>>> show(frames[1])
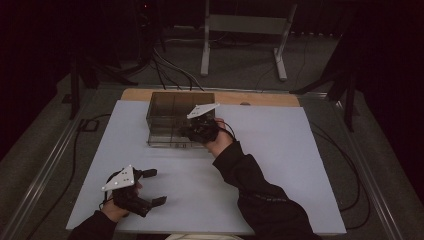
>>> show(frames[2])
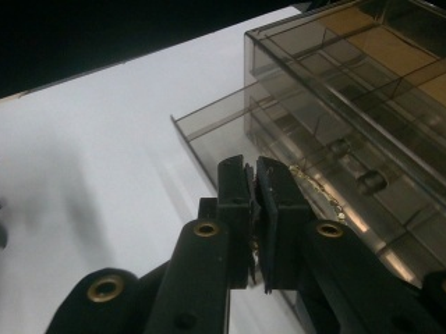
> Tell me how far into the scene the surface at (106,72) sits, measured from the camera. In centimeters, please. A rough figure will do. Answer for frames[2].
37
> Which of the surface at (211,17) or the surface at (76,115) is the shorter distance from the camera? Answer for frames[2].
surface at (76,115)
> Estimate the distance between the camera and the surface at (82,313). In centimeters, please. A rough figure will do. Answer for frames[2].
5
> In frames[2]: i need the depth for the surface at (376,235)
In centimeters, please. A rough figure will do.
18
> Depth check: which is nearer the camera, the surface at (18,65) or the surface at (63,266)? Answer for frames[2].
surface at (63,266)
